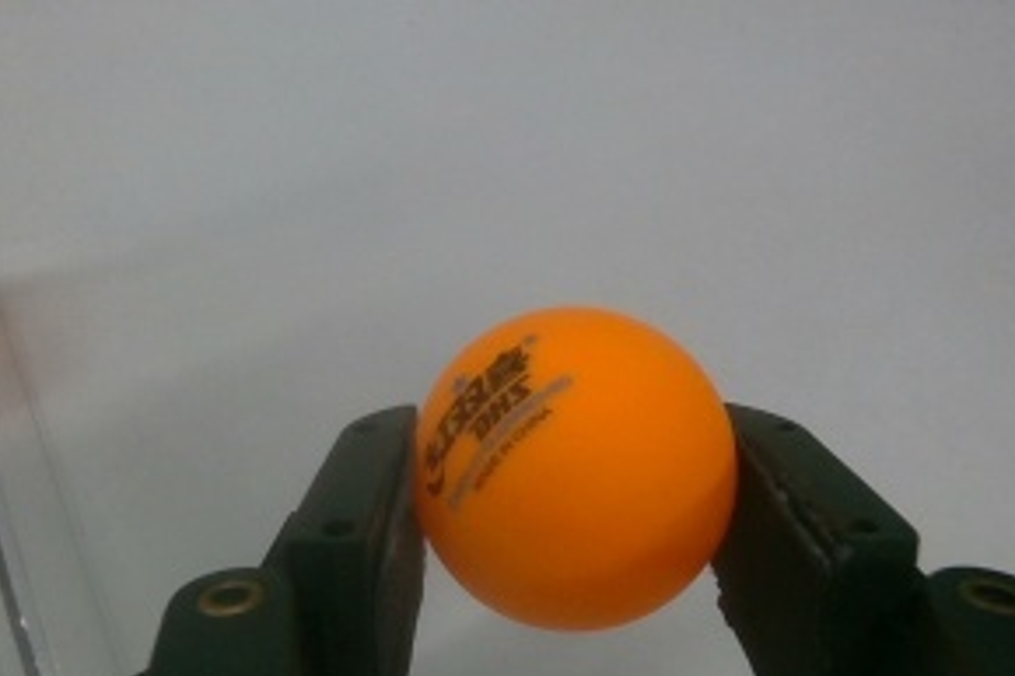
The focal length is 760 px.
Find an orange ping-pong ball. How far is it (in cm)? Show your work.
Pixel: (575, 474)
Edges: (577, 309), (577, 628)
Apparent size = 628 - 309 = 319 px
Actual size ≈ 3.5 cm
Depth = focal length × actual size / apparent size = 760 × 3.5 / 319 = 8.3 cm
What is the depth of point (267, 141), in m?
0.241
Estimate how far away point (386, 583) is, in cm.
7.7
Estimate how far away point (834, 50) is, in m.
0.324
